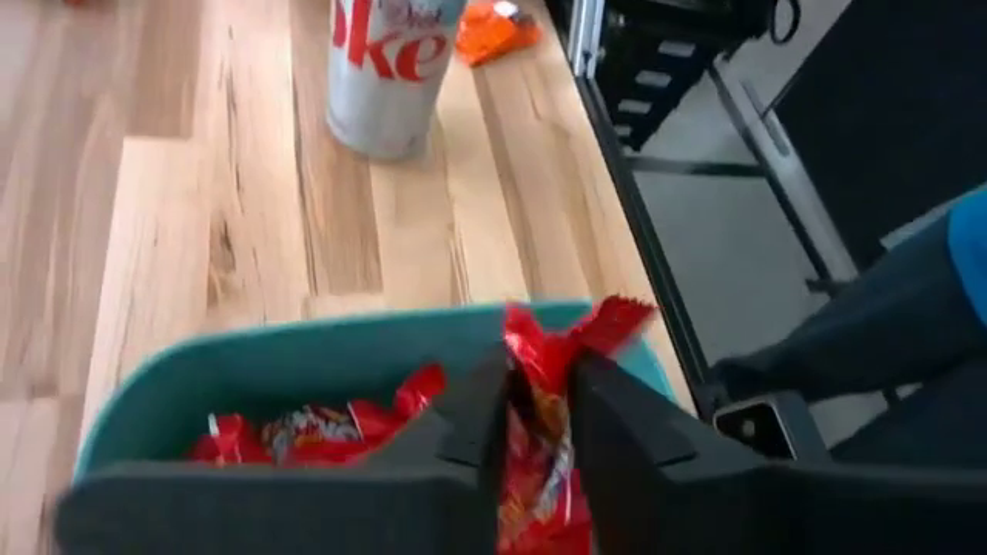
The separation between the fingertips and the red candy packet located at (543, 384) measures 1 cm.
